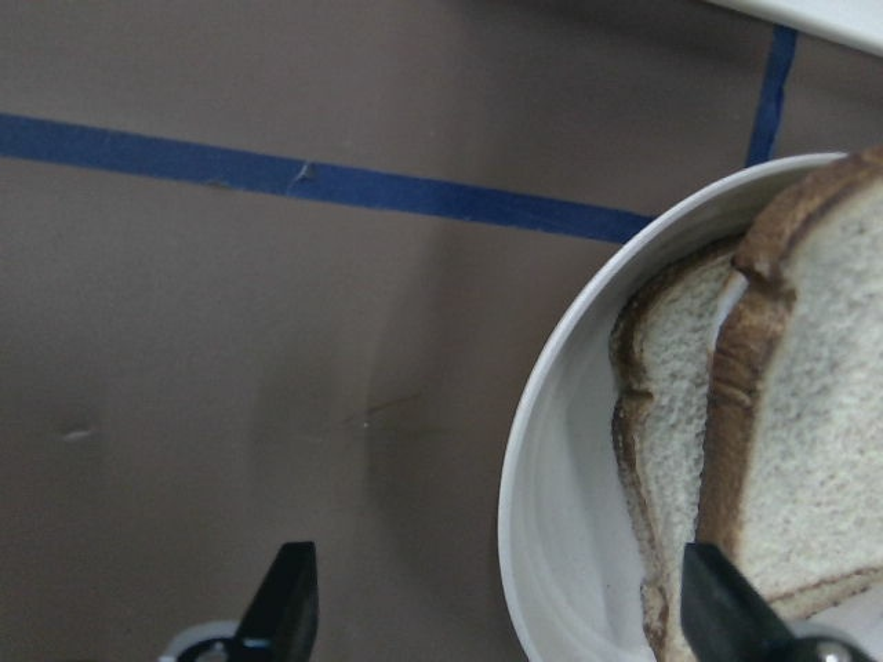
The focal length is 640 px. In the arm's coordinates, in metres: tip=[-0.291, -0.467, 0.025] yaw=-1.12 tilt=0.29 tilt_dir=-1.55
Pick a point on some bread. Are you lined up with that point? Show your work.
Bread: at (792, 475)
Going straight down, the gripper lands at: (453, 494)
Error right in the picture ≈ 0.091 m
Error up in the picture ≈ 0.011 m
Picture right, in the arm's axes = (cos(yaw), sin(yaw)) = (cos(-1.12), sin(-1.12)) = (0.436, -0.900)
Picture up, in the arm's axes = (-sin(yaw), cos(yaw)) = (0.900, 0.436)
Move = error right × picture right + error up × picture up = 0.091 × (0.436, -0.900) + 0.011 × (0.900, 0.436) = (0.050, -0.077) m
Target = tip + move = (-0.291, -0.467) + (0.050, -0.077) = (-0.241, -0.544) m
Distance to move = √(0.050² + (-0.077)²) = 0.092 m
Lined up (within 0.02 m)? 0.092 ≥ 0.02, so no
